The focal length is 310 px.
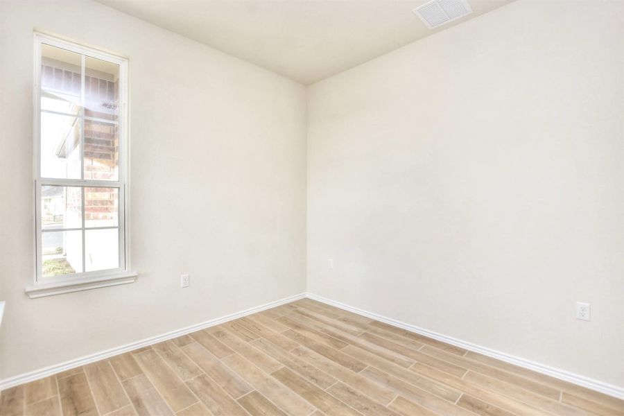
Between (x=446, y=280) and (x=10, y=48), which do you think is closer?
(x=10, y=48)

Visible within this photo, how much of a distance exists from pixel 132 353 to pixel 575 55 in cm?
386

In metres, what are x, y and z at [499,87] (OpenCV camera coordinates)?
(1.44, -0.92, 2.35)

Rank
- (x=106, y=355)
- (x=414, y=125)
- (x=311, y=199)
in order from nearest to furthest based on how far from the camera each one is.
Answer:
1. (x=106, y=355)
2. (x=414, y=125)
3. (x=311, y=199)

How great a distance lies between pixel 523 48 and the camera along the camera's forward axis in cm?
223

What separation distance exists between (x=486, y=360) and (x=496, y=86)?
6.92 ft

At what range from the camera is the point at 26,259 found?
2.05m

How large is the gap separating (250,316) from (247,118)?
2095mm

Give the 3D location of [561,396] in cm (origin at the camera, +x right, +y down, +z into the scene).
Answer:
(156, 117, 191)

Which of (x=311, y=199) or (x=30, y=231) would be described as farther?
(x=311, y=199)

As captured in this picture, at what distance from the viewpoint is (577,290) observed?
6.71 feet

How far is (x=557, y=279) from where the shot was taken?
212 centimetres

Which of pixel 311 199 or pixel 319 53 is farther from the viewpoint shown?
pixel 311 199

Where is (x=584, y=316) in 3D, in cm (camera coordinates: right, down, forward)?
(180, 72, 202)

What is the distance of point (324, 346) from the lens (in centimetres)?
258

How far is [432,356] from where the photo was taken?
7.92 feet

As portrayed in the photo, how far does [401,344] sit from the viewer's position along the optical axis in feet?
8.59

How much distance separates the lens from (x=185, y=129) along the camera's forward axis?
2779 mm

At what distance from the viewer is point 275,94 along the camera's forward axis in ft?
11.6

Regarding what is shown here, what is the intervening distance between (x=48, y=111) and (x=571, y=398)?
393 centimetres

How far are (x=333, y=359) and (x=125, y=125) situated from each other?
8.17ft

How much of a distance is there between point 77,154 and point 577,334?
147 inches

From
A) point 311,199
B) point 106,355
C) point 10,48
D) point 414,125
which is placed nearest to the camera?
point 10,48
